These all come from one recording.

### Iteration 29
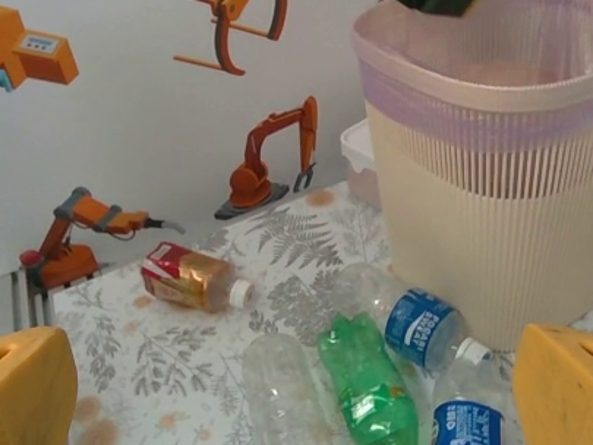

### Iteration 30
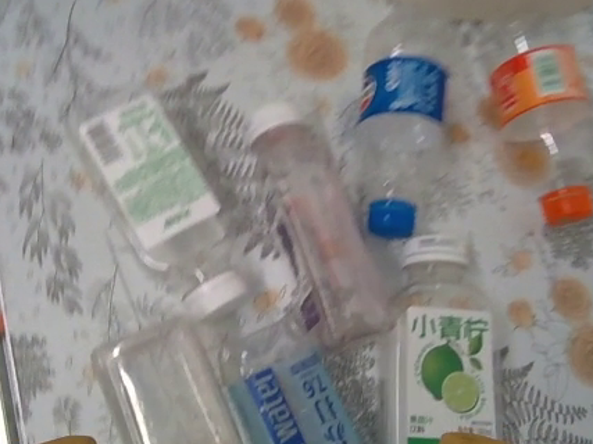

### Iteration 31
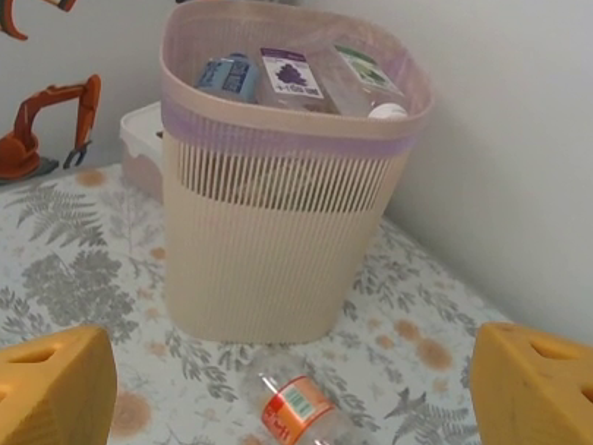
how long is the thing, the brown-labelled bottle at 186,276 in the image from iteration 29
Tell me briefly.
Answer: Maybe 13.7 centimeters.
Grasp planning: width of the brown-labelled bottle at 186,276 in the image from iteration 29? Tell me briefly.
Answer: About 6.1 centimeters, judging by the image.
